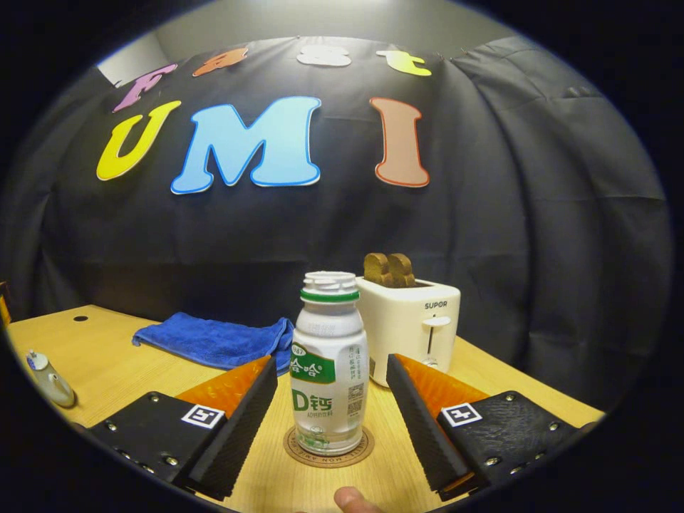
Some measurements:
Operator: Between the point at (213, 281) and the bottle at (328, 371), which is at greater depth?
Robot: point at (213, 281)
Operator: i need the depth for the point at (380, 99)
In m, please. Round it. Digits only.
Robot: 0.48
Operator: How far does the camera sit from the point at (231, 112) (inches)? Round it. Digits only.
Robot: 16
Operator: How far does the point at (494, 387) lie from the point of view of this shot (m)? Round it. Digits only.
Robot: 0.23
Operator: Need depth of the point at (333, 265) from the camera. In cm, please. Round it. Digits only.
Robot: 47
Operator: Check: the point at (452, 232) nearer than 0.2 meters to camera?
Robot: No
